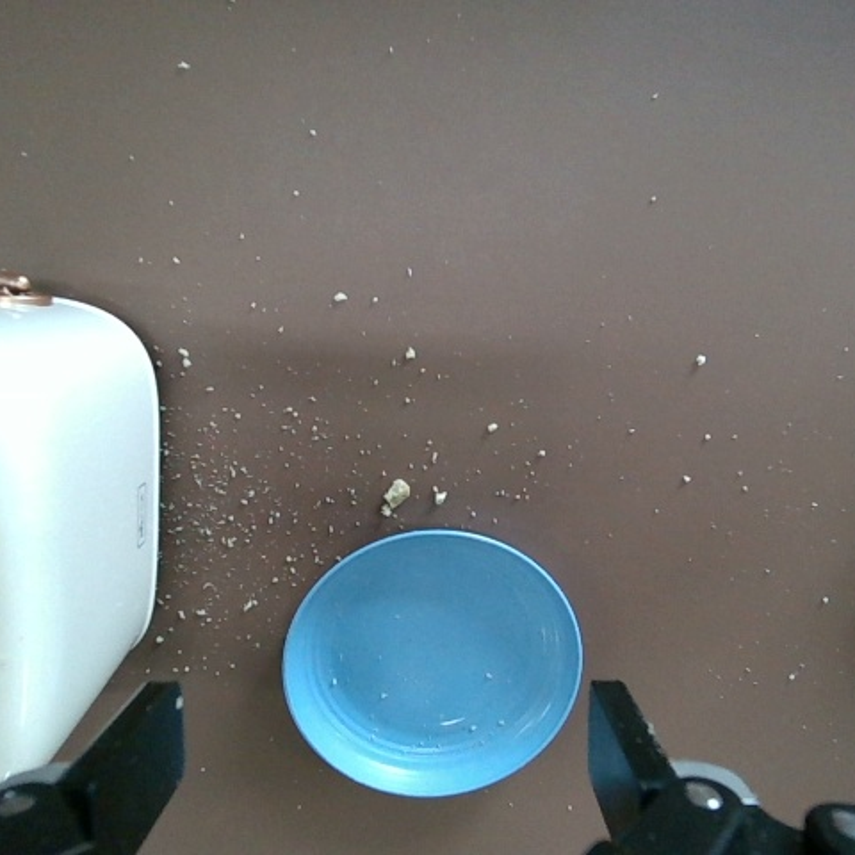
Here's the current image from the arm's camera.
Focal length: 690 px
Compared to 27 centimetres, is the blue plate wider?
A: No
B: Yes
A

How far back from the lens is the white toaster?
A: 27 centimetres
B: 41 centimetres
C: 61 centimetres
A

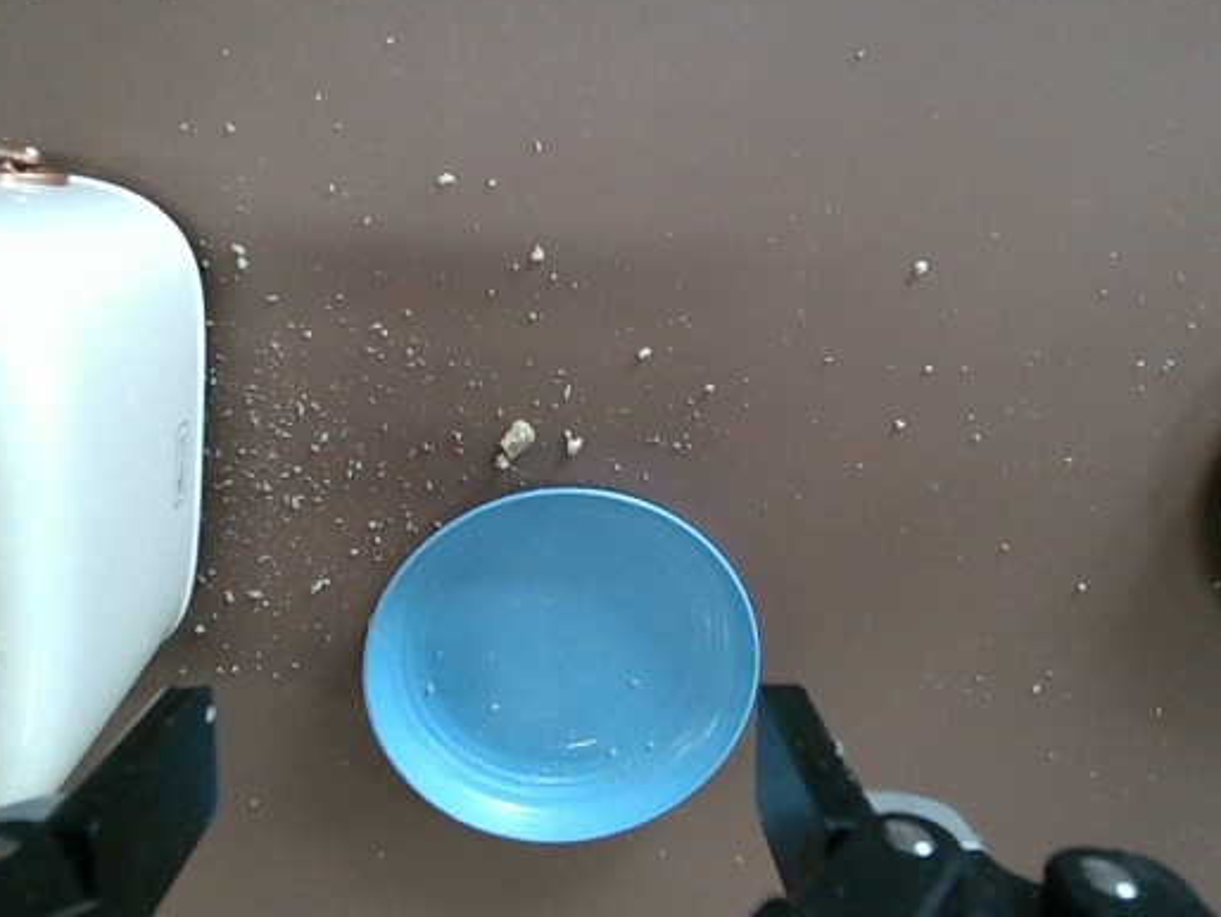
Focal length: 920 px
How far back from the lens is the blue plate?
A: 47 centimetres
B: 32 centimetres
A

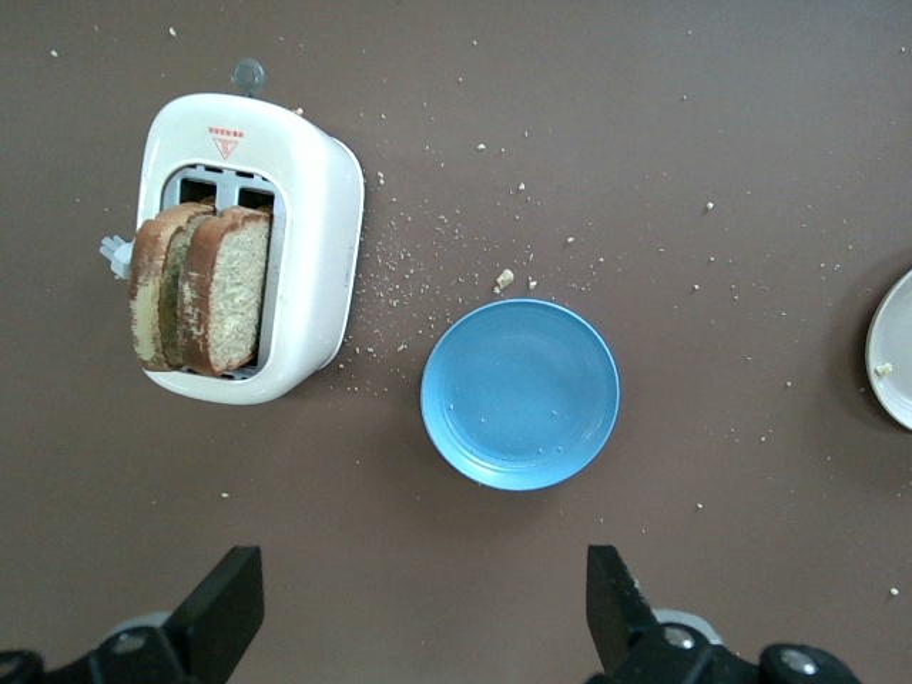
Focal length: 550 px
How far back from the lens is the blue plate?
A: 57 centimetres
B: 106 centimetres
A

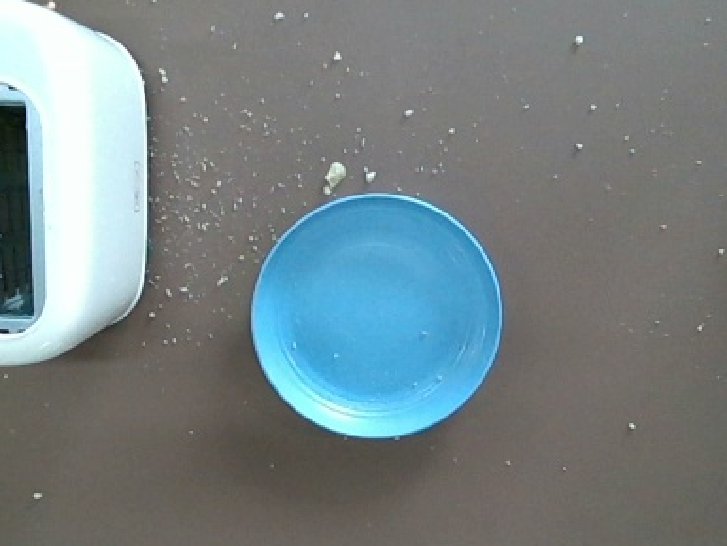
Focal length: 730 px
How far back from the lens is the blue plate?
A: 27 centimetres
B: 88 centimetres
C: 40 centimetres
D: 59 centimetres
D

